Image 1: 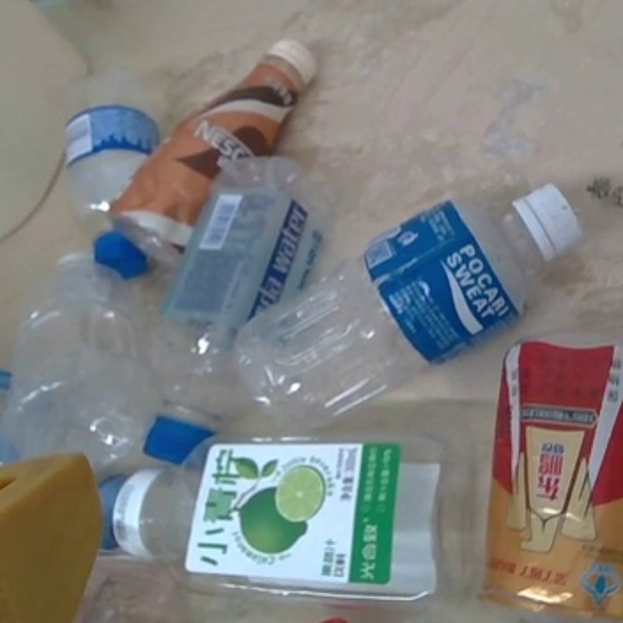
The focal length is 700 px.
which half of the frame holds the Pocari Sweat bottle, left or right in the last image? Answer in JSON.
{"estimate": "right"}
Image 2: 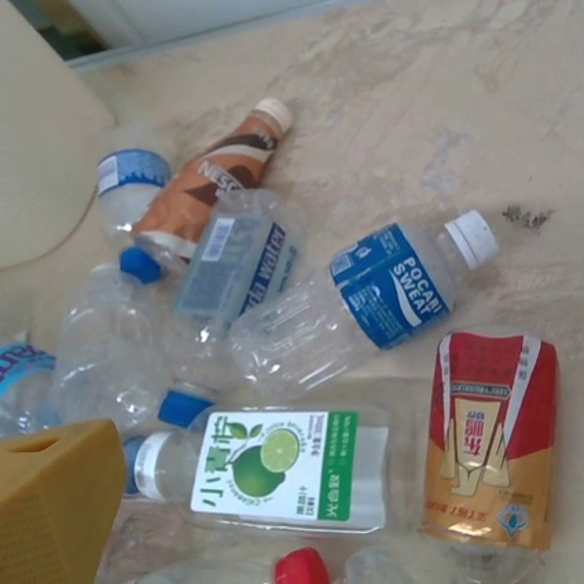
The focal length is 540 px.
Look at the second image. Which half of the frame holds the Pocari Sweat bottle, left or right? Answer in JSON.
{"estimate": "right"}
